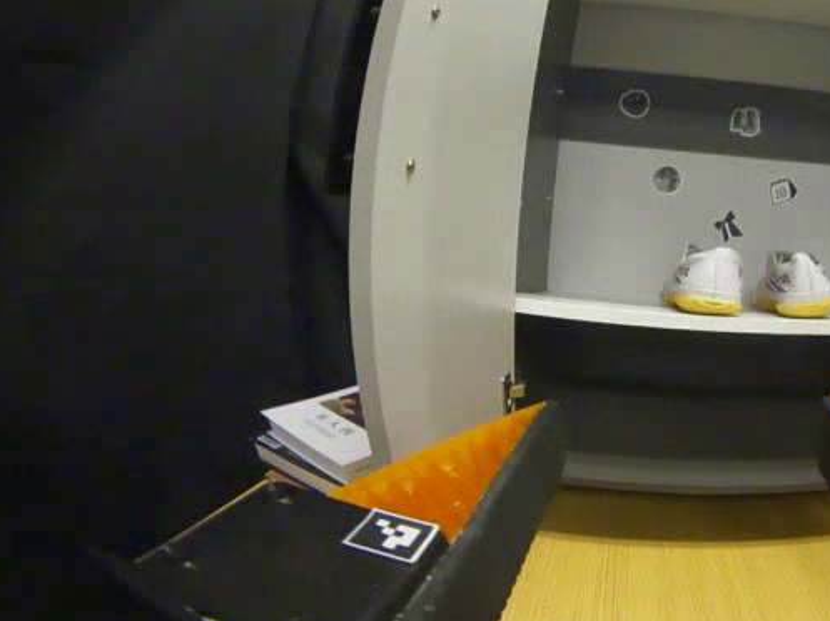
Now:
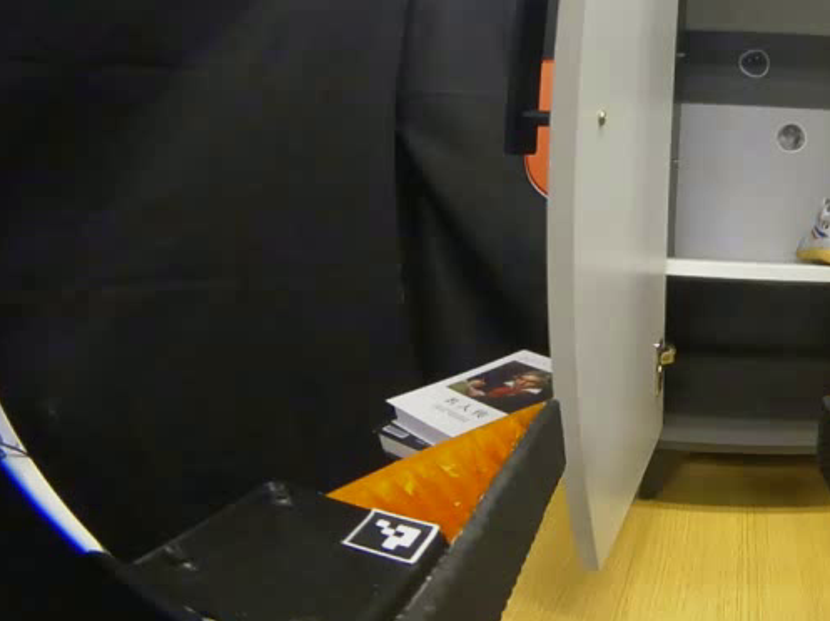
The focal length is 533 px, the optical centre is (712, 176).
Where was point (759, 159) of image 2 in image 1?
[632, 200]
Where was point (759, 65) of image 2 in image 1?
[639, 106]
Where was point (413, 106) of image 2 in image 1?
[308, 122]
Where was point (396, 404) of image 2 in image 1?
[270, 417]
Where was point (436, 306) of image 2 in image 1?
[323, 321]
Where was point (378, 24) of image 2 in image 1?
[283, 37]
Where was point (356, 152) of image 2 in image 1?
[251, 166]
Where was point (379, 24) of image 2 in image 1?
[285, 37]
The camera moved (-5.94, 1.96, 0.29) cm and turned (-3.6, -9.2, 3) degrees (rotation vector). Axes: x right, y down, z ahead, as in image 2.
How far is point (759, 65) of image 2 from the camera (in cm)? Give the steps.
Same point in image 1: (639, 106)
Lens distortion: too large to triangulate
Depth: about 73.7 cm
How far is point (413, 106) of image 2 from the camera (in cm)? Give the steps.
Same point in image 1: (308, 122)
Lens distortion: too large to triangulate
Depth: about 83.7 cm
